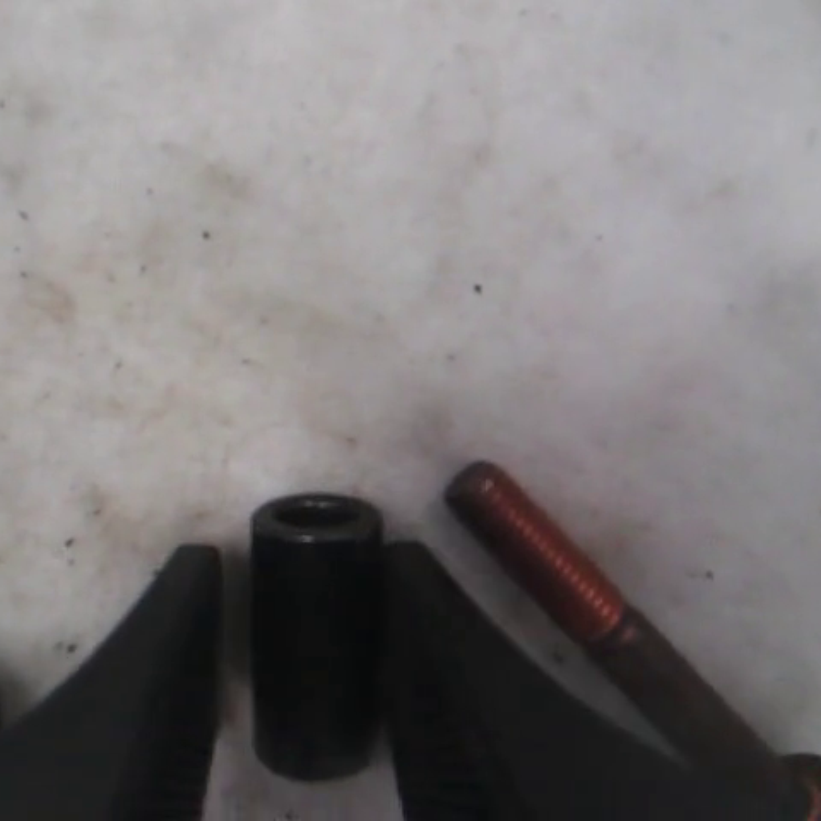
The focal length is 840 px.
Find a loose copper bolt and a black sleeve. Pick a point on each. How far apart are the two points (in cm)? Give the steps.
Loose copper bolt: pixel (558, 573), depth ~ 11.3 cm
Black sleeve: pixel (317, 635), depth ~ 10.6 cm
Difference in the image plane ~ 3.3 cm
Depth difference = 11.3 - 10.6 = 0.7 cm
Distance = sqrt(difference in the image plane**2 + depth difference**2) = sqrt(3.3**2 + 0.7**2) = 3.4 cm
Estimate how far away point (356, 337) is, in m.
0.117
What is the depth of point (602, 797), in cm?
6.2
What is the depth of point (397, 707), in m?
0.105
